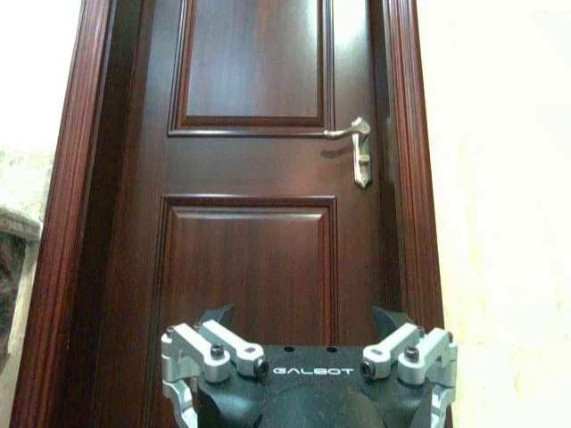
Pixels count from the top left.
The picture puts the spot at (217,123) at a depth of 78.2 cm.
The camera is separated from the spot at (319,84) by 80.0 cm.
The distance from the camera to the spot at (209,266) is 70.8 cm.
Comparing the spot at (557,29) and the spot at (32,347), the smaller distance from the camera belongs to the spot at (32,347).
